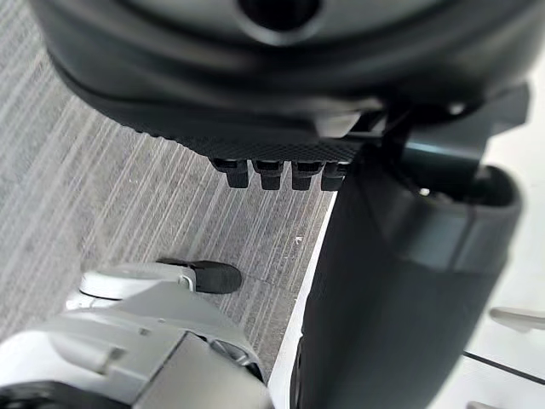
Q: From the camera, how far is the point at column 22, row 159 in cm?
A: 53.1
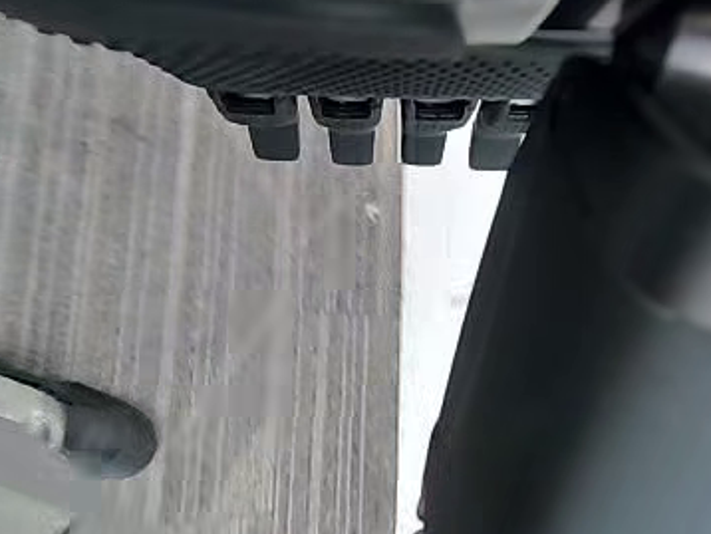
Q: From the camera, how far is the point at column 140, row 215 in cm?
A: 61.8
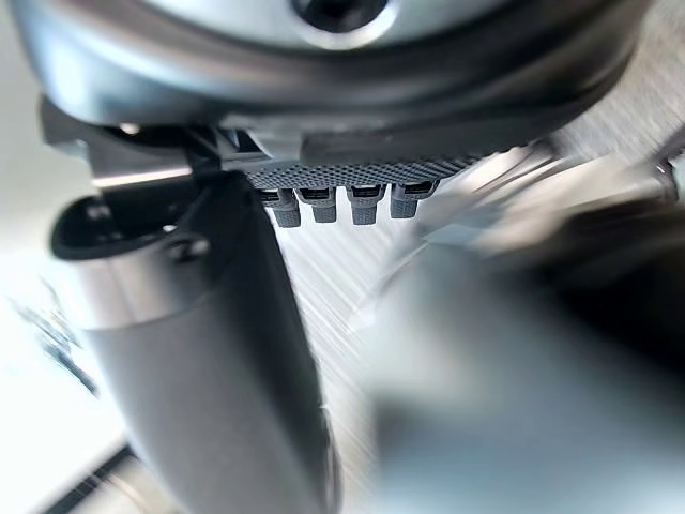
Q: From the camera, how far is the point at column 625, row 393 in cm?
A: 13.2
